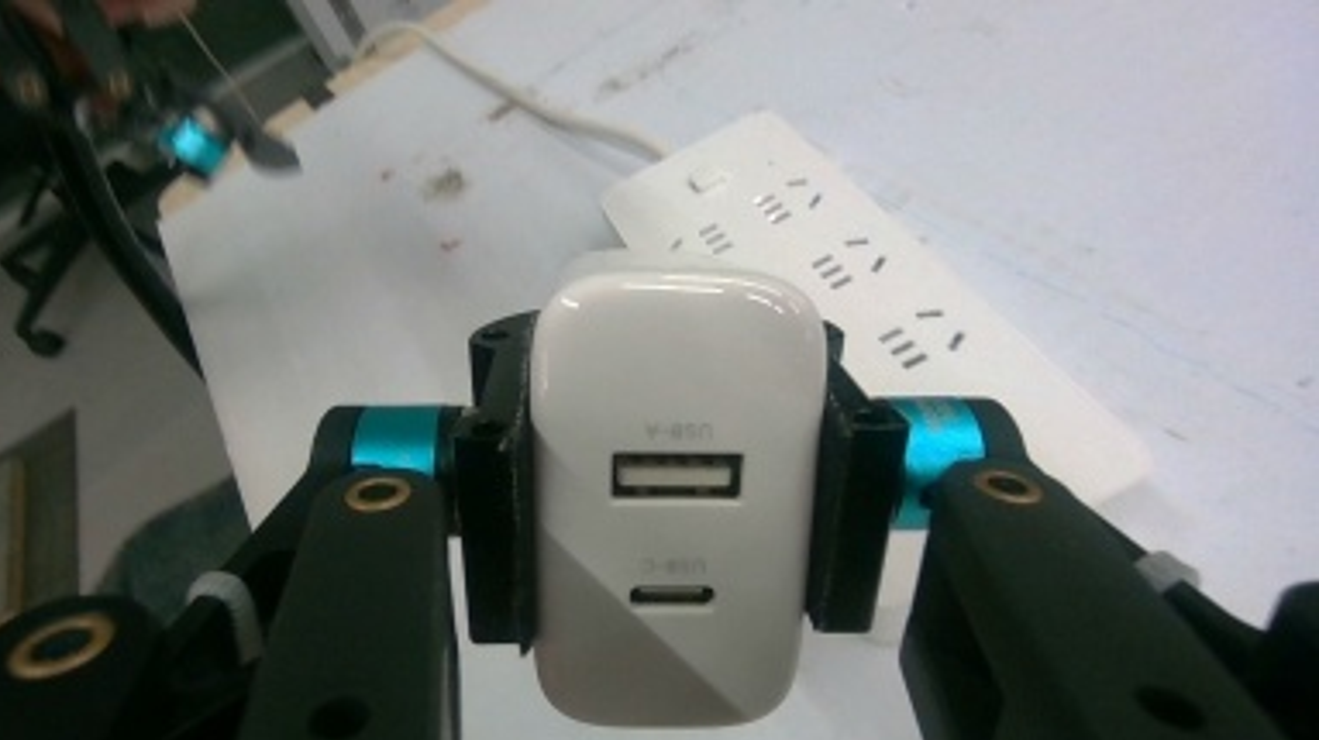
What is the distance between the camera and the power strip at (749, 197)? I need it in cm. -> 29.7 centimetres.
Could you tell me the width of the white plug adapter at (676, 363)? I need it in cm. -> 3.4 centimetres.
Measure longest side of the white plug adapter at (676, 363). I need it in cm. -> 6.1 centimetres.
